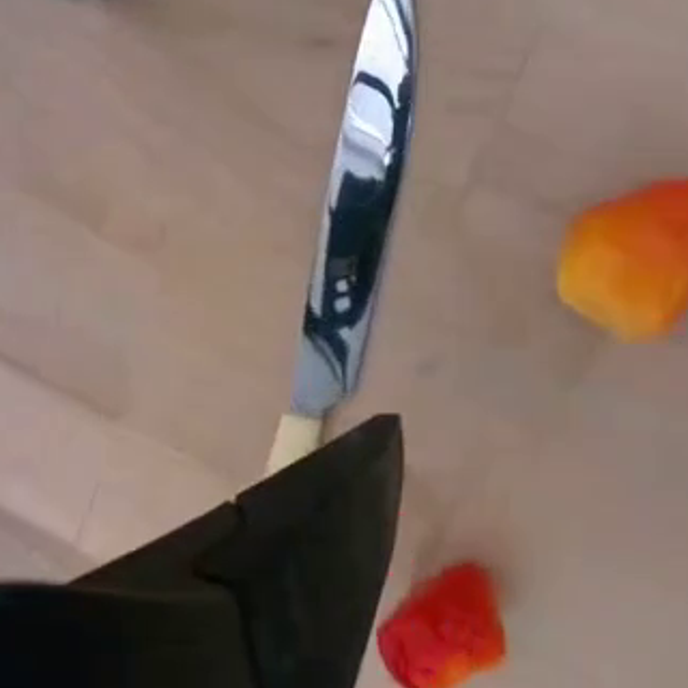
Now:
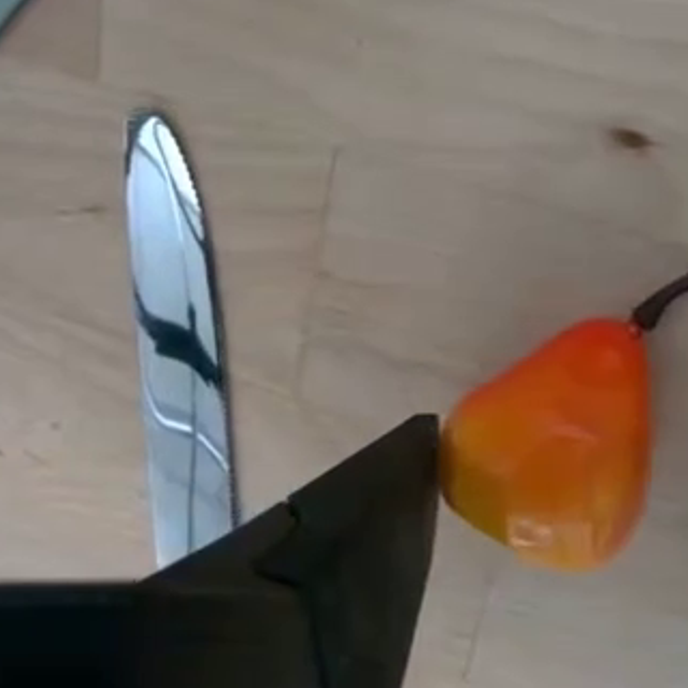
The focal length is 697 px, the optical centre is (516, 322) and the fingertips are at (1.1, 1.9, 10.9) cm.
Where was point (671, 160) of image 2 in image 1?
out of view
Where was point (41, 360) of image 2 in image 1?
[228, 161]
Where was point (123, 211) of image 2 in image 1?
[348, 47]
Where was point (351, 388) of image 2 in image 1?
[501, 218]
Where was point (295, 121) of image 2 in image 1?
[511, 4]
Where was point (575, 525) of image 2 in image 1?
[645, 312]
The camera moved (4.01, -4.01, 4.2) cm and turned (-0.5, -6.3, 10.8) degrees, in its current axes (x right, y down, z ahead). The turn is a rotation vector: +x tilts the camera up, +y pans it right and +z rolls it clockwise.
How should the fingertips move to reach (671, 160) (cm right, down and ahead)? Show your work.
Same point in image 1: out of view, so can't triangulate
Depth ≈ 10.1 cm
Right of the camera = (x − centre x) × depth ÷ focal length = (671 − 516) × 10.1 ÷ 697 = 2.2 cm
Down from the camera = (y − centre y) × depth ÷ focal length = (160 − 322) × 10.1 ÷ 697 = -2.3 cm
Offset = (right, down, depth) − fingertips = (2.2, -2.3, 10.1) − (1.1, 1.9, 10.9) = (1.1, -4.2, -0.8) cm
Would closing now pinch that exact spot? no
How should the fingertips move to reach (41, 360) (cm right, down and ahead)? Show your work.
Same point in image 1: (228, 161)
Lens distortion: small
Without the rotation = (228, 161) rotated by (0.5, 6.3, -10.8) degrees = (289, 209)
Parallax in x = 289 − 41 = 248 px
Pixels from centre = 289 − 516 = -227 px
Depth = (focal length × move right − pixels from centre × move ahead) ÷ parallax = (697 × 4.01 − (-227) × 4.2) ÷ 248 = (2794.97 − (-953.4)) ÷ 248 = 3748.37 ÷ 248 = 15.1 cm
Right of the camera = (x − centre x) × depth ÷ focal length = (41 − 516) × 15.1 ÷ 697 = -10.3 cm
Down from the camera = (y − centre y) × depth ÷ focal length = (360 − 322) × 15.1 ÷ 697 = 0.8 cm
Offset = (right, down, depth) − fingertips = (-10.3, 0.8, 15.1) − (1.1, 1.9, 10.9) = (-11.4, -1.1, 4.2) cm
Would closing now pinch that exact spot? no
